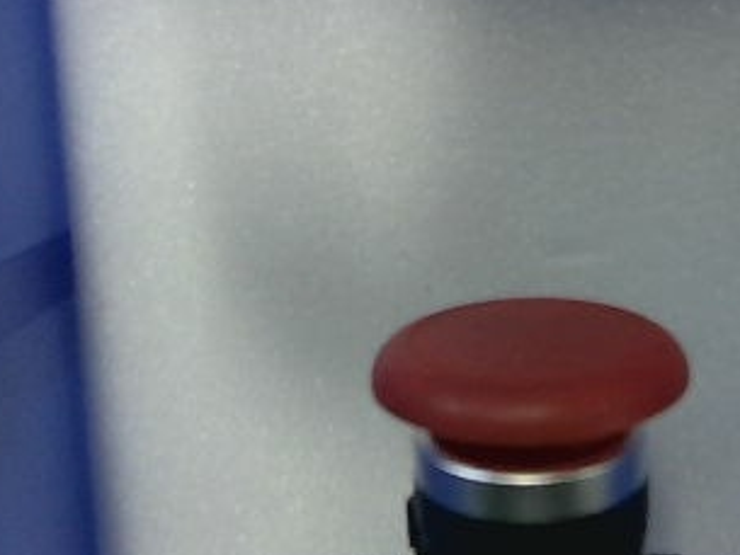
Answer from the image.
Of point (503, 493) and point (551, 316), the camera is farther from point (551, 316).
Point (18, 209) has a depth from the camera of 180 millimetres.
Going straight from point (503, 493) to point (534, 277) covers 62 millimetres.
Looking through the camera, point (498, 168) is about 188 millimetres away.
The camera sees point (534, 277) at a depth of 191 millimetres.
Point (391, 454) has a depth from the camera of 202 millimetres.
